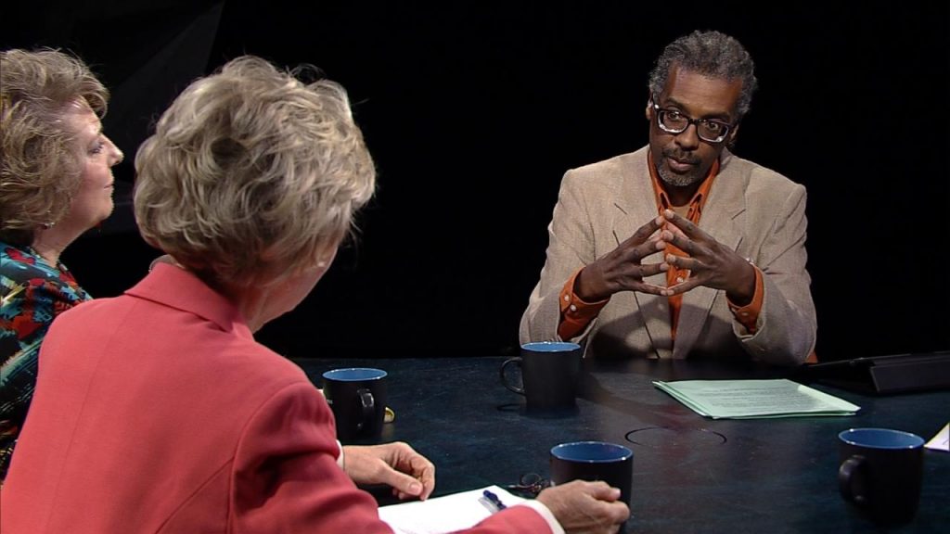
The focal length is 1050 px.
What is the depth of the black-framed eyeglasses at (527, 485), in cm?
147.6
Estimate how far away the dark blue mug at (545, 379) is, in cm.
192.1
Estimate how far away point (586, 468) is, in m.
1.333
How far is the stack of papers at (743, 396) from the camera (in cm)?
194.2
